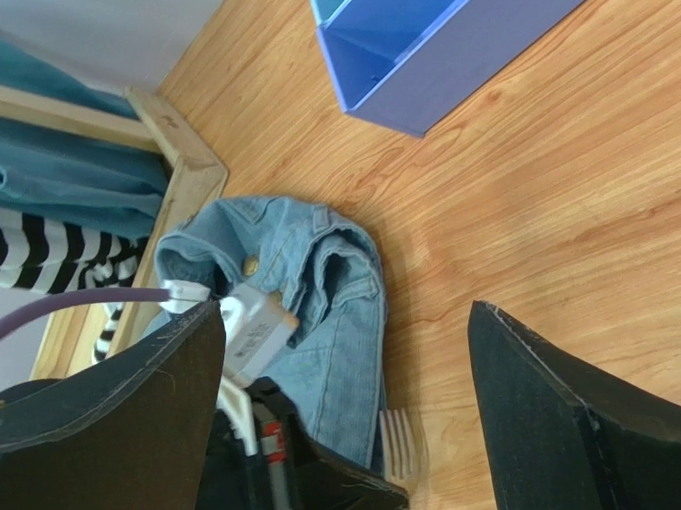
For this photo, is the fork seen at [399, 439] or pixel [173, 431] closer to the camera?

Pixel [173, 431].

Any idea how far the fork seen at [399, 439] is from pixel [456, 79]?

24.1 cm.

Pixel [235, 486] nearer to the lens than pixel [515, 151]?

Yes.

